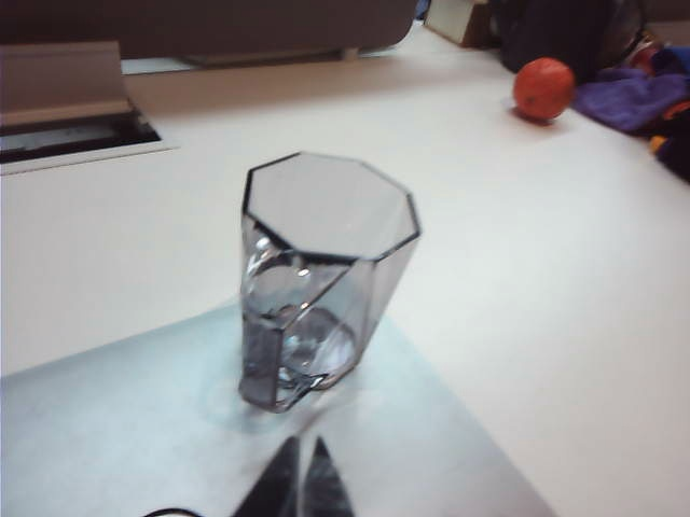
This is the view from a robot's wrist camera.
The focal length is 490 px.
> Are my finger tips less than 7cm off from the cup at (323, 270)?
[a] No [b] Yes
a
